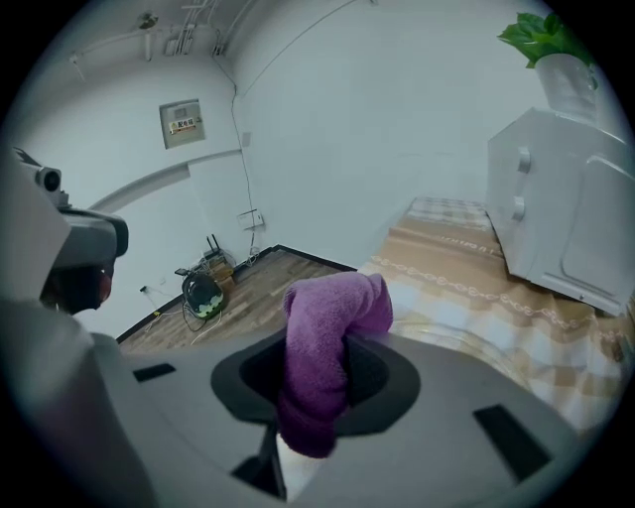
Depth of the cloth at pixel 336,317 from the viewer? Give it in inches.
Approximately 3.1 in.

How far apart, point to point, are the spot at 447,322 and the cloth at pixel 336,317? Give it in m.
approx 0.162 m

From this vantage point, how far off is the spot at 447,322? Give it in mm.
I'd say 133 mm.

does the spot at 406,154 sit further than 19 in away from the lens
Yes

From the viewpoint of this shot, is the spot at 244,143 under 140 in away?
Yes

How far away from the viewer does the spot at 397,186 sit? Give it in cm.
Looks like 79.1 cm.

